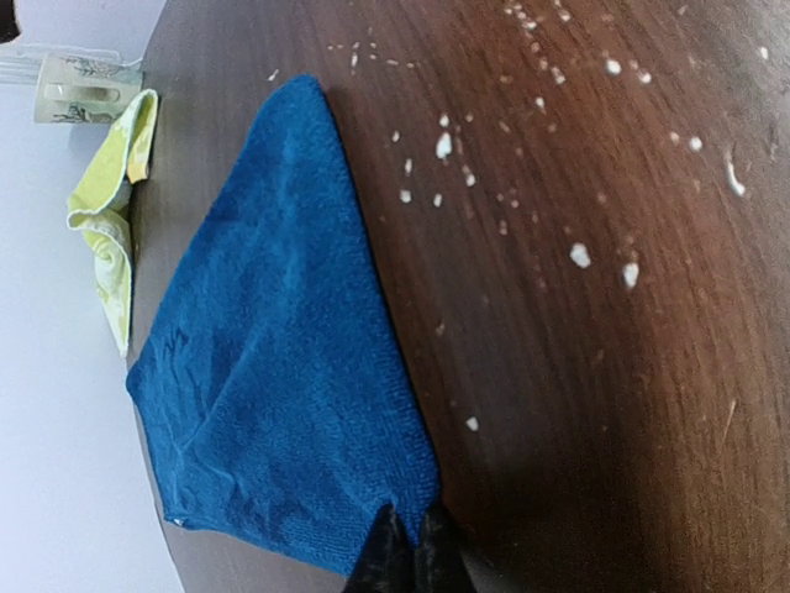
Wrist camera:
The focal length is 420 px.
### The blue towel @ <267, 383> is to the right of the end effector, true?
No.

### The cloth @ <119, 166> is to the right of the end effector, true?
No.

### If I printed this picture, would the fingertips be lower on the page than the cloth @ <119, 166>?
Yes.

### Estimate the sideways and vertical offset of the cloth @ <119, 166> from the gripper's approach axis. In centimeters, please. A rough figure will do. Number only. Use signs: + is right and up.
-28, 8

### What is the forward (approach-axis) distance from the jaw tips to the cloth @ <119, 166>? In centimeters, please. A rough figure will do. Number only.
29

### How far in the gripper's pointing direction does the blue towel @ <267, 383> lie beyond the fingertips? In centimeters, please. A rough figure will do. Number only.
5

